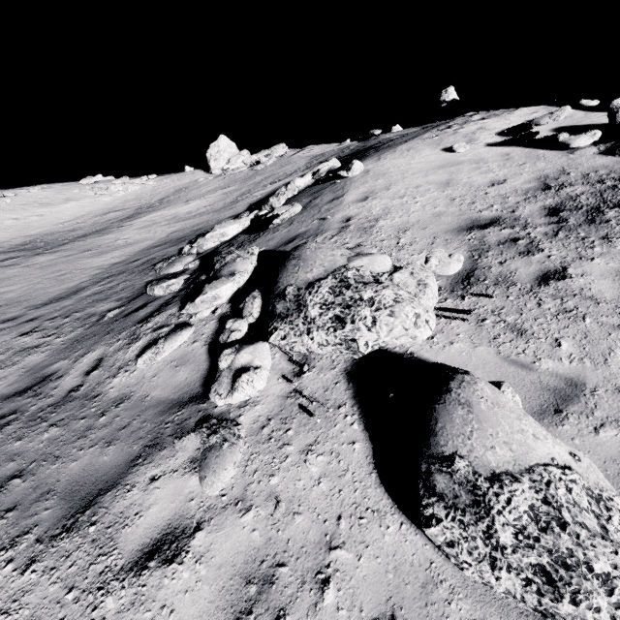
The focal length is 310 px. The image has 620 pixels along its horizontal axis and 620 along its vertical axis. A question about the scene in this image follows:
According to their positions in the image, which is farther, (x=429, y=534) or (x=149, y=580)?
(x=149, y=580)

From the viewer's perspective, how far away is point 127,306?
802cm

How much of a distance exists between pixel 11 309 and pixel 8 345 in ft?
11.8

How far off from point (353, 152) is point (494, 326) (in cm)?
1573

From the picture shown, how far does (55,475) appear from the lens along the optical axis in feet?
12.4

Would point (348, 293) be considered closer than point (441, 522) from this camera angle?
No

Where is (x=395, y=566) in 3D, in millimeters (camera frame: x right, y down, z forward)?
(655, 1958, 2369)

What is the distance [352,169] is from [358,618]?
422 inches

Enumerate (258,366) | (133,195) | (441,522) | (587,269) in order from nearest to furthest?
(441,522)
(258,366)
(587,269)
(133,195)

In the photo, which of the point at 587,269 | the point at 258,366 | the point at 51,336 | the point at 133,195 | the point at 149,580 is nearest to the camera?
the point at 149,580

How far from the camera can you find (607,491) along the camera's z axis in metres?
2.30

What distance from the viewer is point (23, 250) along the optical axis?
18.9 metres

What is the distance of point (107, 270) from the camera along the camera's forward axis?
12.1m

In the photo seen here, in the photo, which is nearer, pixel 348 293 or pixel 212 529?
pixel 212 529

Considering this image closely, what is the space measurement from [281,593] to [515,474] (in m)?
2.04

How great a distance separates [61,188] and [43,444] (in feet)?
125

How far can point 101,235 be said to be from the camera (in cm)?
1878

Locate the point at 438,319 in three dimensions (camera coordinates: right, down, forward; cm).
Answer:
(187, 13, 452)

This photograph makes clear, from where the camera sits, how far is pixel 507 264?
5.16 m

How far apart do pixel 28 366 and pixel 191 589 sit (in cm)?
667

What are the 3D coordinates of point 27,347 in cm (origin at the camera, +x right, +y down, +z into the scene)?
(-675, 89, 741)

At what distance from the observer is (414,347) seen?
420 centimetres

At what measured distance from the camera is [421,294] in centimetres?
380
